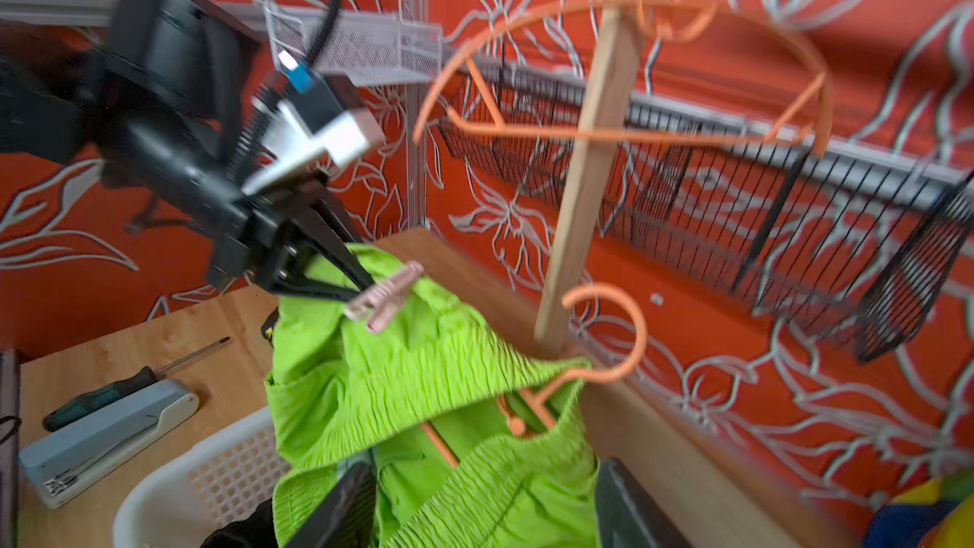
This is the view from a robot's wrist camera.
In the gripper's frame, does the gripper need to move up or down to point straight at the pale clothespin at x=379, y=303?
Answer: Move the gripper down.
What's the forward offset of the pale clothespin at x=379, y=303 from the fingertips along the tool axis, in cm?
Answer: Close to 15.0 centimeters.
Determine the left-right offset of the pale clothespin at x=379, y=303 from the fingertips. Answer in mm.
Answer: From here, 75 millimeters to the left.
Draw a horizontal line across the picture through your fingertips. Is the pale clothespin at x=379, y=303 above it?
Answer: Yes.
